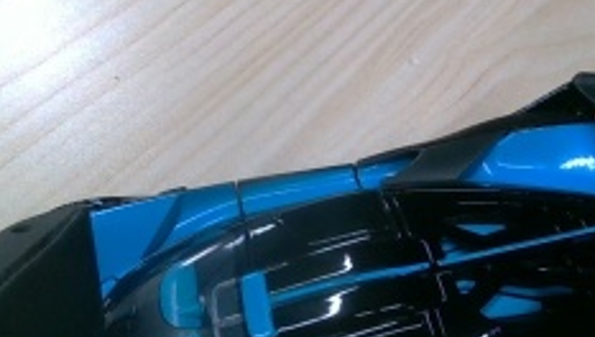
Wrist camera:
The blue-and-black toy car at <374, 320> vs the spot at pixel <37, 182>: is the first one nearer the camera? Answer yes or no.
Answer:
Yes.
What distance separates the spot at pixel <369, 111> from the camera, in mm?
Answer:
156mm.
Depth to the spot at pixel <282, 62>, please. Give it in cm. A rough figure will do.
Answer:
17cm.
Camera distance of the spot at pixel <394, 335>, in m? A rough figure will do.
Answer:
0.09m.
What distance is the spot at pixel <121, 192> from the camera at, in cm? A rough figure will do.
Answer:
14cm.
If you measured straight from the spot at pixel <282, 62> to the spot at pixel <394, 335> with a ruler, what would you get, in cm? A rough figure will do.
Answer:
10cm.
